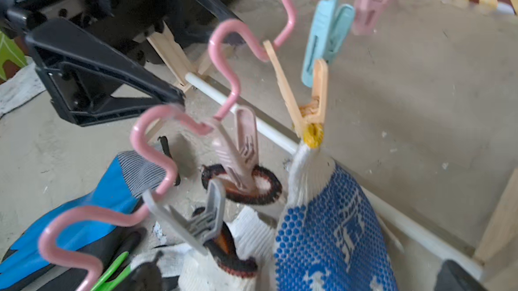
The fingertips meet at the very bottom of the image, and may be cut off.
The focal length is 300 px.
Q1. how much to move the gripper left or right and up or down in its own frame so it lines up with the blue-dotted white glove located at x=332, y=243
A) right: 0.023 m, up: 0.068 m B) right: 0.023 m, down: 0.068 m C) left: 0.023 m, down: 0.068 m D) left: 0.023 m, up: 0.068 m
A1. B)

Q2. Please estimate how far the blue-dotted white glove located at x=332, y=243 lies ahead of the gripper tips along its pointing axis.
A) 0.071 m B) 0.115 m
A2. A)

